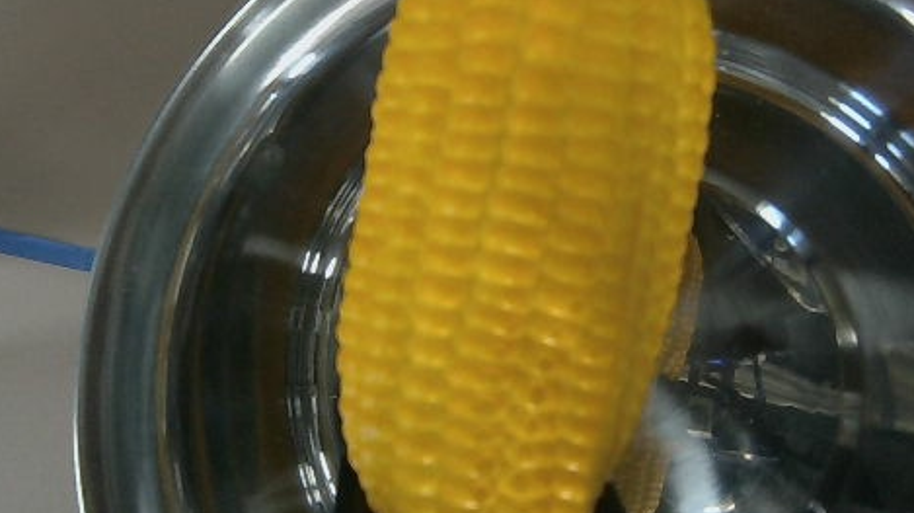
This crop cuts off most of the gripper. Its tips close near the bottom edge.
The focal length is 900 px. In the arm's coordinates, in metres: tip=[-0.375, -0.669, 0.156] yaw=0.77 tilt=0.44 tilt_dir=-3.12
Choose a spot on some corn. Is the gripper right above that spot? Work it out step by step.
Corn: at (544, 100)
Going straight down, the gripper lands at: (466, 506)
Offset right in the picture ≈ 0.022 m
Offset up in the picture ≈ 0.065 m
Picture right, in the arm's axes = (cos(yaw), sin(yaw)) = (cos(0.77), sin(0.77)) = (0.718, 0.696)
Picture up, in the arm's axes = (-sin(yaw), cos(yaw)) = (-0.696, 0.718)
Move = offset right · picture right + offset up · picture up = 0.022 · (0.718, 0.696) + 0.065 · (-0.696, 0.718) = (-0.029, 0.062) m
Goal = tip + move = (-0.375, -0.669) + (-0.029, 0.062) = (-0.404, -0.607) m
Length of the move = √((-0.029)² + 0.062²) = 0.068 m
Lined up (within 0.02 m)? 0.068 ≥ 0.02, so no
